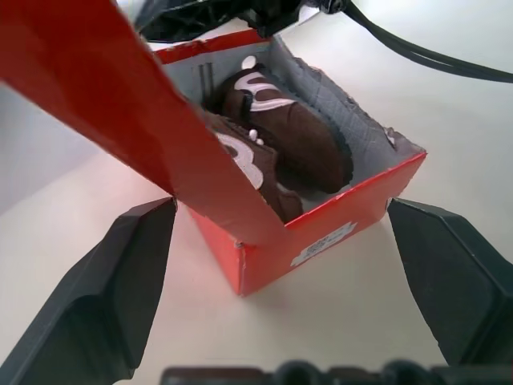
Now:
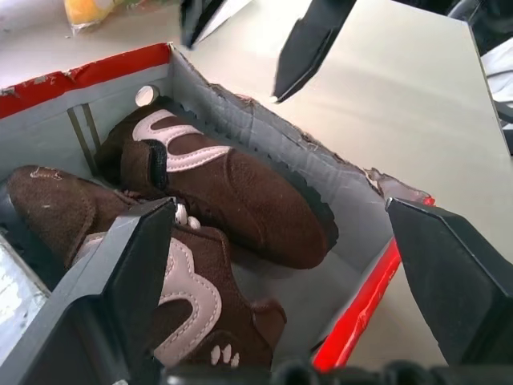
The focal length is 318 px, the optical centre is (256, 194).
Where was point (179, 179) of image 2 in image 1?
[257, 116]
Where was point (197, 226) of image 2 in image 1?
[261, 143]
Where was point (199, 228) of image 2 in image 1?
[262, 144]
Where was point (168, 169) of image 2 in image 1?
[252, 109]
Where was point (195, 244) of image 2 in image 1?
[256, 150]
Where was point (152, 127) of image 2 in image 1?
[248, 82]
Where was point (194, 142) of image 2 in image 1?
[272, 94]
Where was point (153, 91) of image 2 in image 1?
[255, 59]
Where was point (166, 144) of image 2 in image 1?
[254, 94]
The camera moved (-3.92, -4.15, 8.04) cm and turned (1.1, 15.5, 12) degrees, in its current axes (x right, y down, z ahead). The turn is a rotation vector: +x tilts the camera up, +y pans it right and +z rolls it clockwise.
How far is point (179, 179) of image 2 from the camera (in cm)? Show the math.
Match in image 1: (257, 116)
Lens distortion: small
Corrected for the turn = (257, 116) rotated by (-1.1, -15.5, -12) degrees = (153, 130)
Parallax in y = 130 - 179 = -49 px
Pixels from centre = 130 - 194 = -64 px
Depth = (focal length · move down - pixels from centre · move ahead) / parallax = (318 · (-4.15) - (-64) · 8.04) / (-49) = (-1319.7 - (-514.56)) / (-49) = -805.14 / (-49) = 16.4 cm
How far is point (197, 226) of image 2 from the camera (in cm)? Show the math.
Match in image 1: (261, 143)
Lens distortion: small
Corrected for the turn = (261, 143) rotated by (-1.1, -15.5, -12) degrees = (163, 157)
Parallax in y = 157 - 226 = -69 px
Pixels from centre = 157 - 194 = -37 px
Depth = (focal length · move down - pixels from centre · move ahead) / parallax = (318 · (-4.15) - (-37) · 8.04) / (-69) = (-1319.7 - (-297.48)) / (-69) = -1022.22 / (-69) = 14.8 cm
